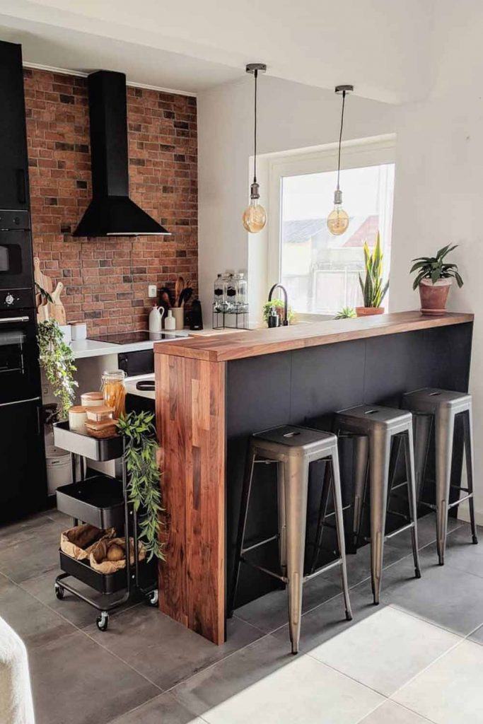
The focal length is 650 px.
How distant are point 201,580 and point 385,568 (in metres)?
1.04

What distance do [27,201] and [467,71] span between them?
8.22ft

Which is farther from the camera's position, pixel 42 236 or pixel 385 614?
pixel 42 236

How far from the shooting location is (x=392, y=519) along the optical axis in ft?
12.0

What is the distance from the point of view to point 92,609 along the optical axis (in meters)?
2.83

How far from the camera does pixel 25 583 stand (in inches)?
120

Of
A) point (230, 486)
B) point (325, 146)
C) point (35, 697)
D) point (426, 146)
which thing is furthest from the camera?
point (325, 146)

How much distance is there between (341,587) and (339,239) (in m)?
2.65

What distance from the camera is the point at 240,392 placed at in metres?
2.65

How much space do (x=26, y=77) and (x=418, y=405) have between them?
335 cm

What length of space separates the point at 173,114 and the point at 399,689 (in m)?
4.45

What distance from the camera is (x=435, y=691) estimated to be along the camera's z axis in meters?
2.29

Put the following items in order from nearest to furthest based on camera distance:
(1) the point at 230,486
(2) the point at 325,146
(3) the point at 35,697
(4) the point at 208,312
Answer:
1. (3) the point at 35,697
2. (1) the point at 230,486
3. (2) the point at 325,146
4. (4) the point at 208,312

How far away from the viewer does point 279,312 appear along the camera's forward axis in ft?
16.1

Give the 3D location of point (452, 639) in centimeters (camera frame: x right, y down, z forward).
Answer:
(84, 110, 258)

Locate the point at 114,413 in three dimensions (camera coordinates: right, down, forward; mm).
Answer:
(-522, 214, 2676)

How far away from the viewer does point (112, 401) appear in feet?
8.80

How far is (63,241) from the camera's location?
4699 millimetres

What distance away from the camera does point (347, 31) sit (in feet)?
10.1

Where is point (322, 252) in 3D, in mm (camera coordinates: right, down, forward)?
(615, -832, 4914)

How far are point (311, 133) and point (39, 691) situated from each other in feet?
12.2

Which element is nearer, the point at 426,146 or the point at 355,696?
the point at 355,696

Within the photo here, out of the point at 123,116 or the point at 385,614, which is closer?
the point at 385,614
